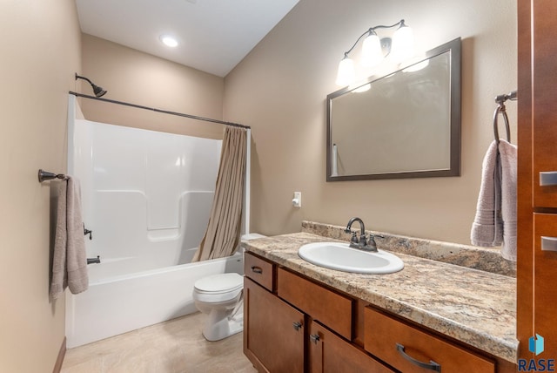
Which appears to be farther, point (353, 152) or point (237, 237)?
point (237, 237)

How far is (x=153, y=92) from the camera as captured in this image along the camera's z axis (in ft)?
9.37

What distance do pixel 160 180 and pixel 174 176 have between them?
16 cm

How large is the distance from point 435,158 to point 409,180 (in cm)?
16

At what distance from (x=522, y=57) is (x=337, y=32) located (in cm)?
139

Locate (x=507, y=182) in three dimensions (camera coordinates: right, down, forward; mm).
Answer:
(606, -10, 619)

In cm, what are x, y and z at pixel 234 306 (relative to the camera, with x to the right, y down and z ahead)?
(-34, 92, 180)

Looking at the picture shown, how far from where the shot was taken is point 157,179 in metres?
2.76

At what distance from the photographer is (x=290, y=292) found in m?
1.08

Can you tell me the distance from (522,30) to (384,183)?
910 millimetres

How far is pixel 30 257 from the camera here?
102 centimetres

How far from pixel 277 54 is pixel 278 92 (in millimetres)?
373

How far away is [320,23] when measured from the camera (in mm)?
1737

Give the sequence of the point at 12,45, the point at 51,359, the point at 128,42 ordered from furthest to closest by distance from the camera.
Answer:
1. the point at 128,42
2. the point at 51,359
3. the point at 12,45

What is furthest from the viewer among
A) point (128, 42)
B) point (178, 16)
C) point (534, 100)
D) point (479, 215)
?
point (128, 42)

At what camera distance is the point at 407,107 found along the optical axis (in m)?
1.22

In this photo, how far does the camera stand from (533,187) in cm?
46

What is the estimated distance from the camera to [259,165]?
249 centimetres

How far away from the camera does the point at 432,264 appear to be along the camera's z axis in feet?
3.33

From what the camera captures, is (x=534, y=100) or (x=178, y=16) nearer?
(x=534, y=100)

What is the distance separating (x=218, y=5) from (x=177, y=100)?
1346 mm

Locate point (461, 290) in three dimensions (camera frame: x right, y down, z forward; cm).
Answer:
(58, 33, 74)

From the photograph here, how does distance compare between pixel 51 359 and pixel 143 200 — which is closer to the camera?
pixel 51 359
